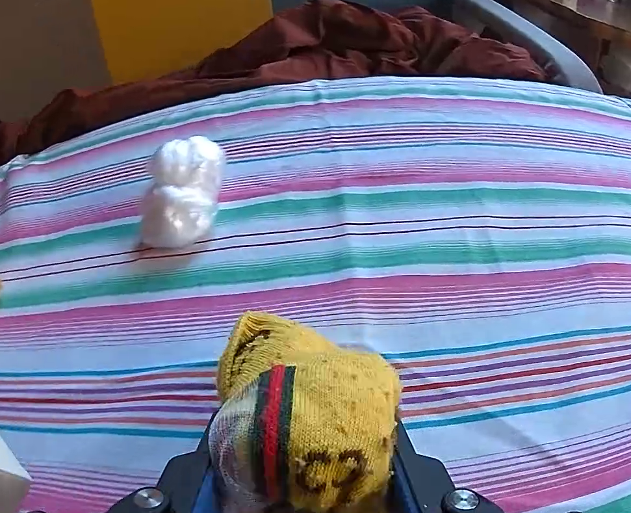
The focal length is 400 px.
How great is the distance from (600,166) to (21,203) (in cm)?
46.1

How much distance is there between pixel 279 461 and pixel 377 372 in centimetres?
3.5

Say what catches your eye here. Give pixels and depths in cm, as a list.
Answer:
- rolled yellow knit sock (315, 435): 8.3 cm
- striped bedsheet (533, 266): 18.5 cm

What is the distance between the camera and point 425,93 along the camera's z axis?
0.31 meters

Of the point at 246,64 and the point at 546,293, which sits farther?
the point at 246,64

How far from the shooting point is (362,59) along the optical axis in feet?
1.54

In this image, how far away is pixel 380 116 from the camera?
0.29m

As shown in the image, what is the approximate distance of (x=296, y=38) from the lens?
0.44 m

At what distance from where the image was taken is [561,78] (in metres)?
0.42

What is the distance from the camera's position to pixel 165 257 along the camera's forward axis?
0.690 feet

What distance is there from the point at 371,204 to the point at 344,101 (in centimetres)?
12.8

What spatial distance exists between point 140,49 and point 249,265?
2.595 ft

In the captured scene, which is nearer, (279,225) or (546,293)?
(546,293)

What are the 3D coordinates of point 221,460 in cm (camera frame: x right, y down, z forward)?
(-2.2, 4.7, 8.4)

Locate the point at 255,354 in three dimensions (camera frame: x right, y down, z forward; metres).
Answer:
(-0.018, 0.029, 0.117)

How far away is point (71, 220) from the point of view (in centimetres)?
24.6

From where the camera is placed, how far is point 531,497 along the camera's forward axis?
111 millimetres
